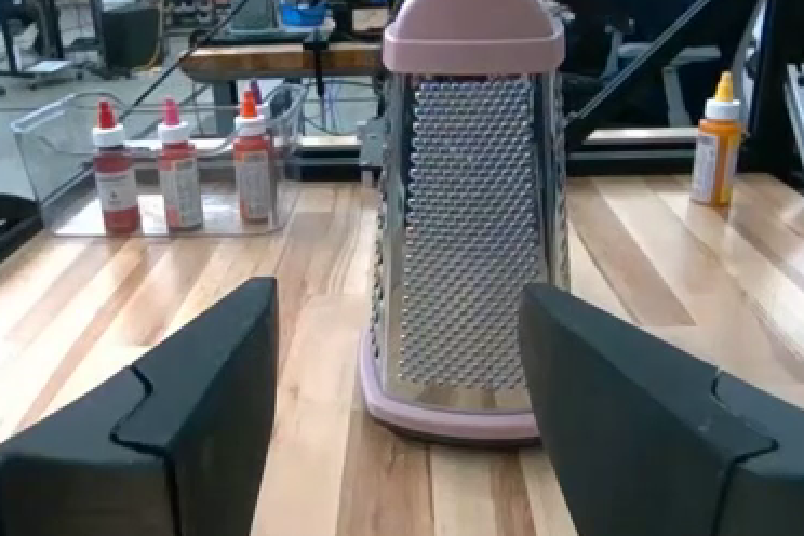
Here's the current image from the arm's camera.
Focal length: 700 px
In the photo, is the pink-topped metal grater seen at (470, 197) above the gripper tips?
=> Yes.
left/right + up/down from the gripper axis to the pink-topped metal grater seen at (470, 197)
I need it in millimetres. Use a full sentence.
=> In gripper coordinates, pointing the fingers straight at the pink-topped metal grater seen at (470, 197) calls for a shift of 48 mm to the right and 52 mm down.
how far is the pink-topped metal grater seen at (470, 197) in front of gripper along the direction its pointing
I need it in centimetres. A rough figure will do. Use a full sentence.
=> The forward distance from the fingertips along the approach axis to the pink-topped metal grater seen at (470, 197) is 21 cm.
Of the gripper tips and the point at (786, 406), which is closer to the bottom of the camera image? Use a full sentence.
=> The point at (786, 406) is nearer the bottom of the camera image than the gripper tips.
